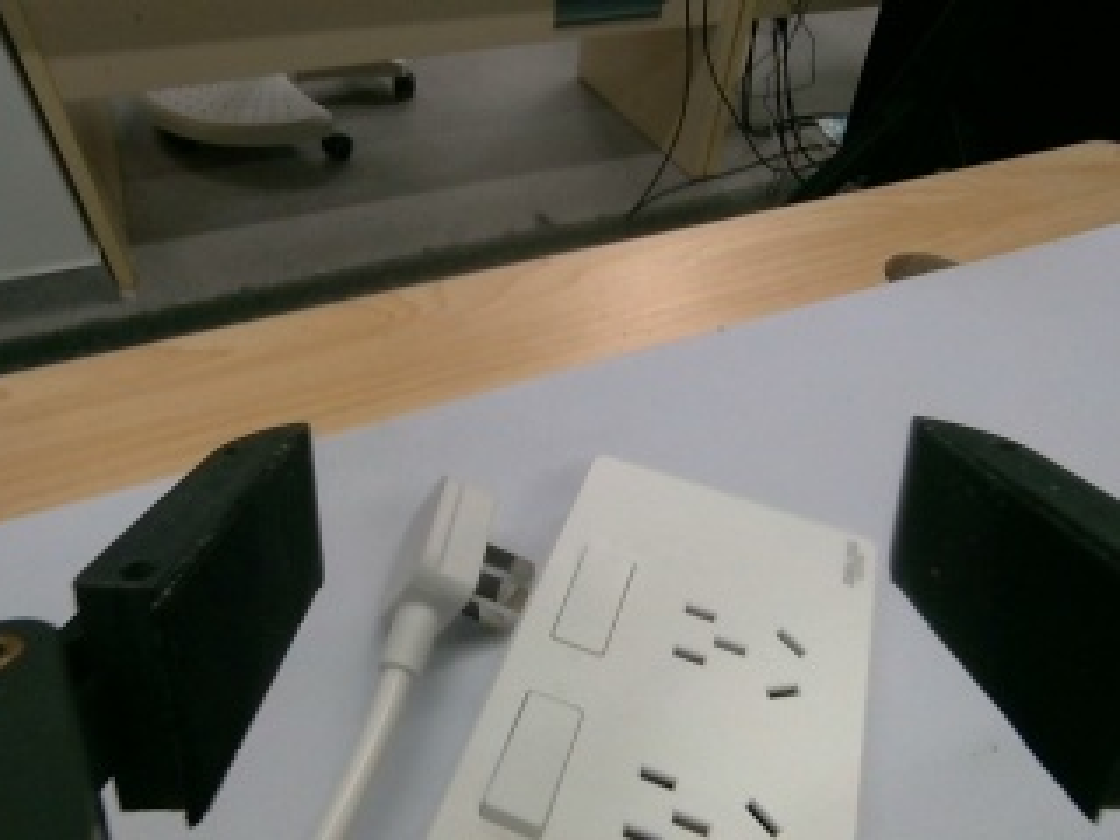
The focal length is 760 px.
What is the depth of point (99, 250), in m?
1.242
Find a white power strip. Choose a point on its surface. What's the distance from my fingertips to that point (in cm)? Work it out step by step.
Where the fingertips would meet: pixel (590, 470), depth ≈ 11.4 cm
White power strip: pixel (670, 726), depth ≈ 17.3 cm
Forward = object depth − fingertip depth = 17.3 − 11.4 = 5.9 cm
Right of the fingertips ≈ 2.3 cm
Down from the fingertips ≈ 6.2 cm
Straight-line distance = √(forward² + right² + down²) = √(5.9² + 2.3² + 6.2²) = 8.9 cm
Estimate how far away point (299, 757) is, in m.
0.189
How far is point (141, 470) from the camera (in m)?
0.275
